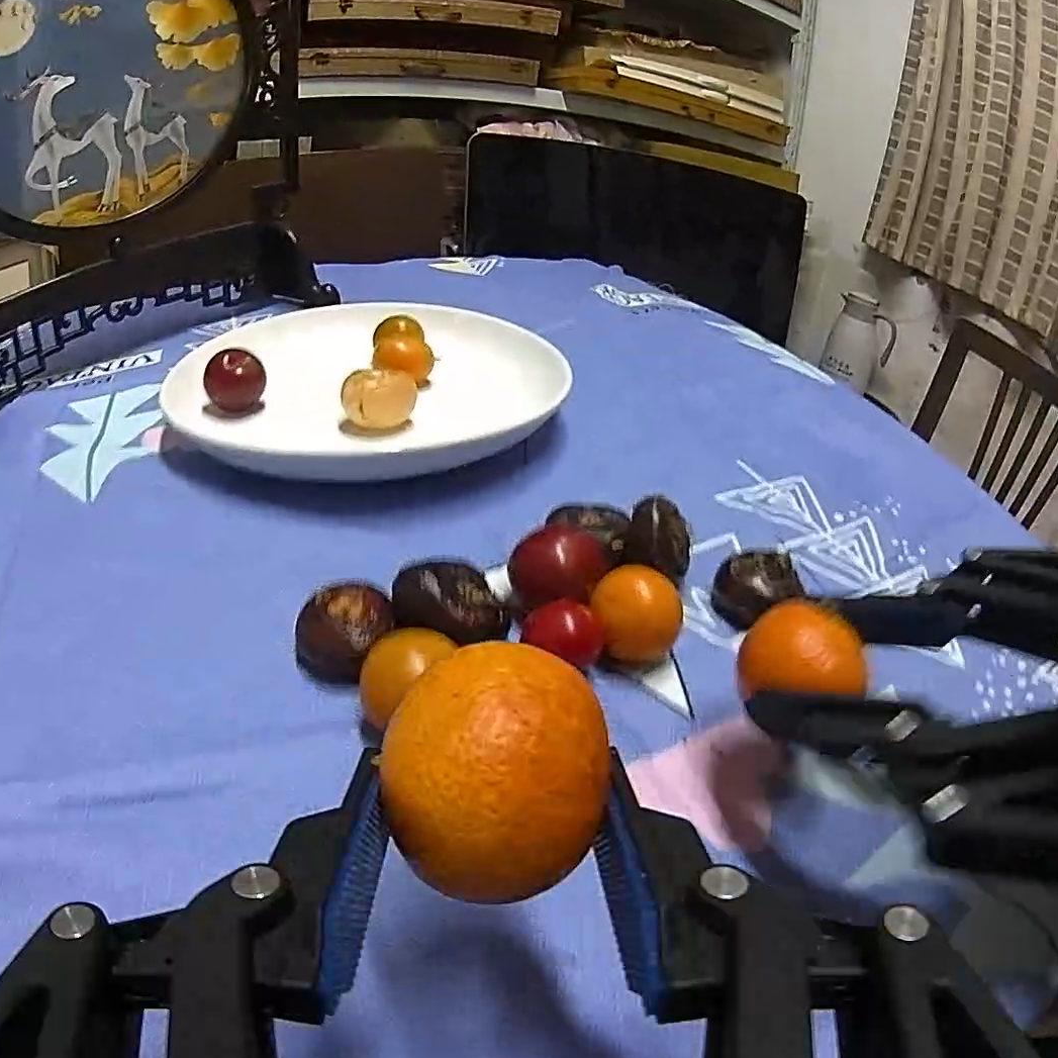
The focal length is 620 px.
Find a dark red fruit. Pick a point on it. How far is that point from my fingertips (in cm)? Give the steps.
Where the fingertips would meet: pixel (486, 775), depth ~ 13.1 cm
Dark red fruit: pixel (566, 629), depth ~ 21.7 cm
Ahead = object depth - fingertip depth = 21.7 - 13.1 = 8.6 cm
Right of the fingertips ~ 2.8 cm
Down from the fingertips ~ -2.9 cm
Total distance = sqrt(ahead**2 + right**2 + down**2) = sqrt(8.6**2 + 2.8**2 + (-2.9)**2) = 9.5 cm
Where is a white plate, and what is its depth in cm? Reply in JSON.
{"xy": [498, 383], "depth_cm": 41.0}
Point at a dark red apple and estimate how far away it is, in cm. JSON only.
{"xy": [234, 378], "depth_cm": 33.9}
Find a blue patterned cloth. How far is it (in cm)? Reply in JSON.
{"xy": [32, 688], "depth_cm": 20.1}
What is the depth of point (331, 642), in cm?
21.5
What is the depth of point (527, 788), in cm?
9.5
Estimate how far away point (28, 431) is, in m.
0.35
